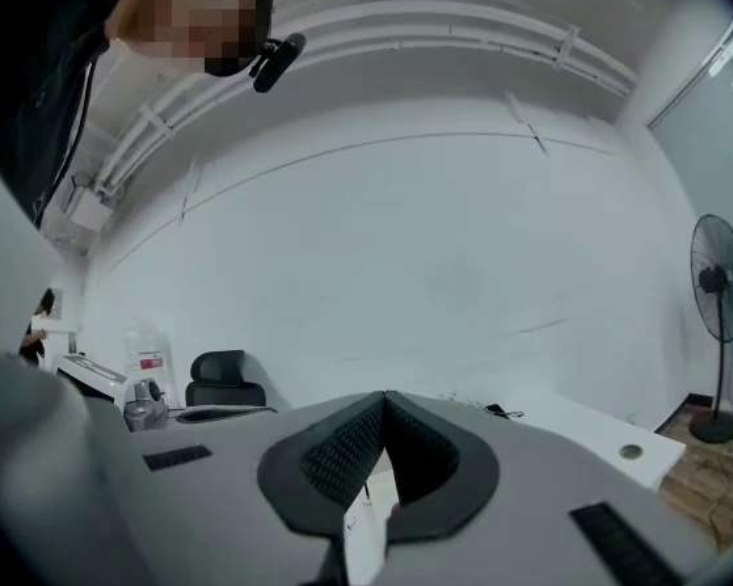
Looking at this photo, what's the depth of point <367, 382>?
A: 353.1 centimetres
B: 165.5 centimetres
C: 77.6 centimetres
C
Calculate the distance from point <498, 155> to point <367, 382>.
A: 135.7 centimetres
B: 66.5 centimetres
A
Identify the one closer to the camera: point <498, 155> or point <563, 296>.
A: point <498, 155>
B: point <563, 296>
B
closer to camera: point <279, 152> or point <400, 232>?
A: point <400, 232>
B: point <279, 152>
A
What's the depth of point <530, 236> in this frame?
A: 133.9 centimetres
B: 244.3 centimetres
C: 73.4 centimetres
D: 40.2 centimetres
C
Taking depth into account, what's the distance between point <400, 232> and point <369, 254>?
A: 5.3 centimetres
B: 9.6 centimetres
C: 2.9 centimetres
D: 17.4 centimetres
D
